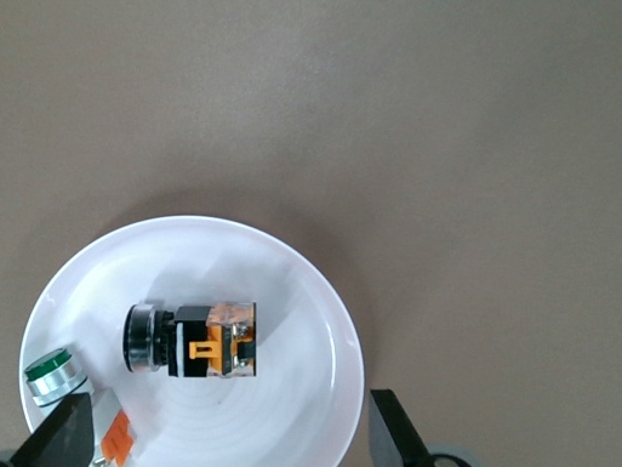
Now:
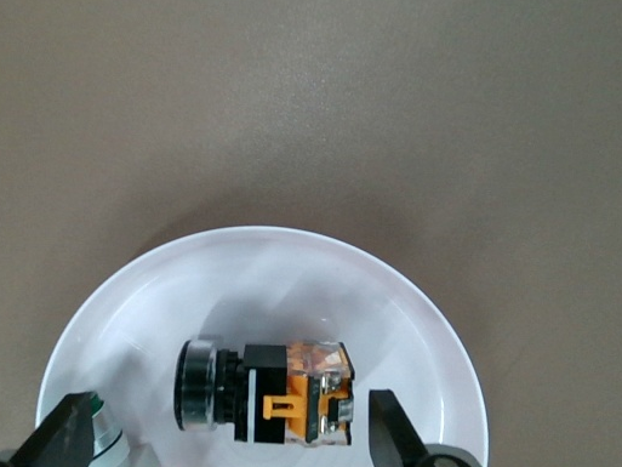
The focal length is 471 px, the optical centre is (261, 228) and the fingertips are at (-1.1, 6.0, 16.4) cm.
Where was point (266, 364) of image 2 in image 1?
[190, 319]
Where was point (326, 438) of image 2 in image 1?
[238, 372]
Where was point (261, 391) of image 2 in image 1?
[187, 338]
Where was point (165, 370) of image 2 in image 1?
[119, 328]
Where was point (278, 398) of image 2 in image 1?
[200, 343]
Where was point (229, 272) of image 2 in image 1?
[167, 251]
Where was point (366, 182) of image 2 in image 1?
[270, 179]
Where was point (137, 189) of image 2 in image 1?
[91, 188]
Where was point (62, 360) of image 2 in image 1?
[37, 325]
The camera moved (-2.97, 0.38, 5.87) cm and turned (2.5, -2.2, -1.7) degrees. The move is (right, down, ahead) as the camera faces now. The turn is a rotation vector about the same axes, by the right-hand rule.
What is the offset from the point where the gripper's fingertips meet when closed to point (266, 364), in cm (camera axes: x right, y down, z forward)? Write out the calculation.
Match in image 1: (190, 319)
Lens distortion: small
Corrected for the turn = (190, 319) rotated by (-2.5, 2.2, 1.7) degrees = (205, 338)
Shift in x = 205 - 266 = -61 px
Pixels from centre = 205 - 261 = -56 px
Depth = (focal length * move right - pixels from centre * move ahead) / shift = (471 * (-2.97) - (-56) * 5.87) / (-61) = (-1398.87 - (-328.72)) / (-61) = -1070.15 / (-61) = 17.5 cm
Right of the camera = (x - centre x) * depth / focal length = (266 - 261) * 17.5 / 471 = 0.2 cm
Down from the camera = (y - centre y) * depth / focal length = (364 - 228) * 17.5 / 471 = 5.1 cm
From the fingertips = (right, down, depth) - fingertips = (0.2, 5.1, 17.5) - (-1.1, 6.0, 16.4) = (1.3, -0.9, 1.1) cm
Would closing now pinch that exact spot? maybe
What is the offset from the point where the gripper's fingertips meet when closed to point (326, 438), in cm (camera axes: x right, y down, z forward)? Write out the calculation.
Match in image 1: (238, 372)
Lens distortion: small
Corrected for the turn = (238, 372) rotated by (-2.5, 2.2, 1.7) degrees = (251, 394)
Shift in x = 251 - 326 = -75 px
Pixels from centre = 251 - 261 = -10 px
Depth = (focal length * move right - pixels from centre * move ahead) / shift = (471 * (-2.97) - (-10) * 5.87) / (-75) = (-1398.87 - (-58.7)) / (-75) = -1340.17 / (-75) = 17.9 cm
Right of the camera = (x - centre x) * depth / focal length = (326 - 261) * 17.9 / 471 = 2.5 cm
Down from the camera = (y - centre y) * depth / focal length = (438 - 228) * 17.9 / 471 = 8.0 cm
From the fingertips = (right, down, depth) - fingertips = (2.5, 8.0, 17.9) - (-1.1, 6.0, 16.4) = (3.6, 2.0, 1.5) cm
Would closing now pinch that exact spot? no
